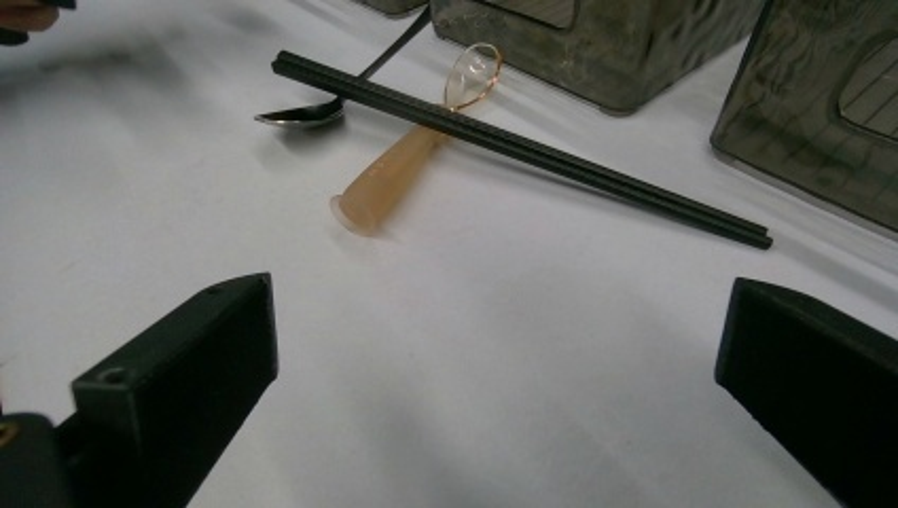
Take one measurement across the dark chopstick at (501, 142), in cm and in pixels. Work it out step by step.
True size ≈ 23.4 cm
Opposite edges: (276, 60), (771, 241)
Size in the image = √((771 − 276)² + (241 − 60)²) = 527 px
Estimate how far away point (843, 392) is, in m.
0.067
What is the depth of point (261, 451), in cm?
13.5
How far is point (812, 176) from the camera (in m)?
0.168
